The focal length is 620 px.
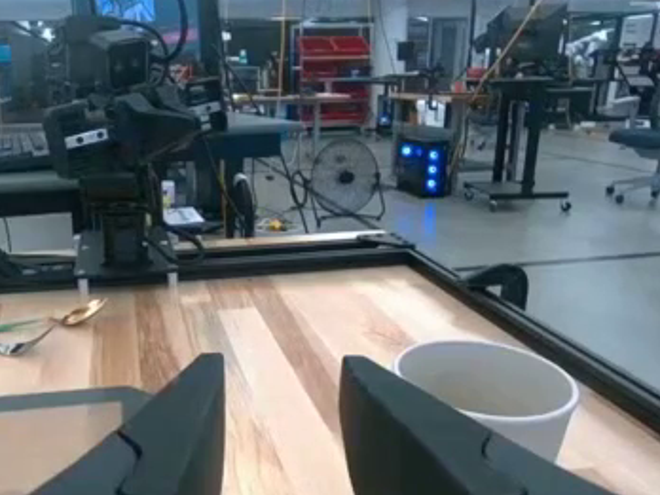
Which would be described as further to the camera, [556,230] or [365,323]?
[556,230]

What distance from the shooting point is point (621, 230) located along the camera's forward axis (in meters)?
4.67

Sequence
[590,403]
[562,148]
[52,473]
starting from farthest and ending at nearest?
[562,148]
[590,403]
[52,473]

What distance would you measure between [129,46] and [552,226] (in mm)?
4526

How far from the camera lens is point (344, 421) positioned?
10.0 centimetres

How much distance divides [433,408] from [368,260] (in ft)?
2.43

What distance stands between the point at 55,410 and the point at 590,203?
548.1cm

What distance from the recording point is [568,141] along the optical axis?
6466 mm

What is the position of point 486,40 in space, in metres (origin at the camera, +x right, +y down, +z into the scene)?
(1.159, -1.572, 5.027)

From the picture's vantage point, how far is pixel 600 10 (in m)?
5.67

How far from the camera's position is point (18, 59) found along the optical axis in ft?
14.22

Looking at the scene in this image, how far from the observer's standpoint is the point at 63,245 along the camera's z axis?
89.6 centimetres

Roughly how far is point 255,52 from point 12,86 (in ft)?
6.14

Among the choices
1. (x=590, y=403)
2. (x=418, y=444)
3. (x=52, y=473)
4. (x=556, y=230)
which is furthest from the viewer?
(x=556, y=230)

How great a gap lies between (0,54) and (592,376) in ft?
15.97

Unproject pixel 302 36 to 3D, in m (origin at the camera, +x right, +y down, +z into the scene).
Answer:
(-0.236, -1.647, 4.931)

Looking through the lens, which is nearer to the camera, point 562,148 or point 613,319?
point 613,319

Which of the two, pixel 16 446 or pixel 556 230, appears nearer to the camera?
pixel 16 446

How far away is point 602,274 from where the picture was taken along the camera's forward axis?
3775 mm

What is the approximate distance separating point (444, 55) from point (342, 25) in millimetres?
935

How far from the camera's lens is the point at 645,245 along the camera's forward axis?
14.162 ft

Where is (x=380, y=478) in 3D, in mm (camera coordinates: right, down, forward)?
(7, 32, 86)

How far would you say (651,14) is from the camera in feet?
18.82
